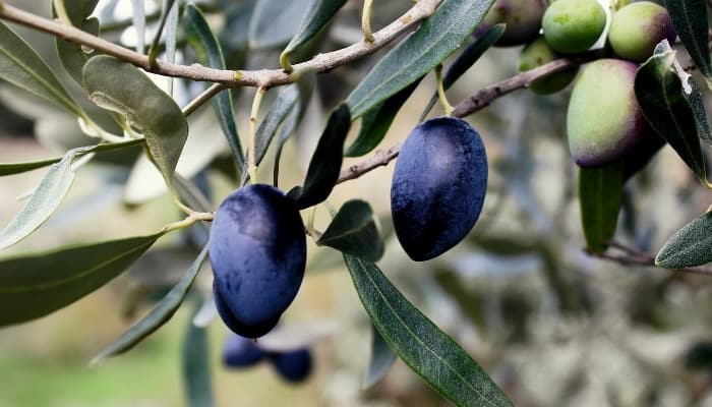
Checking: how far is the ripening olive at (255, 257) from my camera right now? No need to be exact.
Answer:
About 18 cm from the camera.
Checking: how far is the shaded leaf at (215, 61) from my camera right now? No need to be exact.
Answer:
About 23 cm from the camera.
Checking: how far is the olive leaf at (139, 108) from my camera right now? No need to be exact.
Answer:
About 20 cm from the camera.
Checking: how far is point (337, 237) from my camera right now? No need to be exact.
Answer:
About 19 cm from the camera.
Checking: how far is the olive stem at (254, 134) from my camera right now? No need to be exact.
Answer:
About 21 cm from the camera.
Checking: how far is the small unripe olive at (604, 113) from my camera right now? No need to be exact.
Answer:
About 21 cm from the camera.
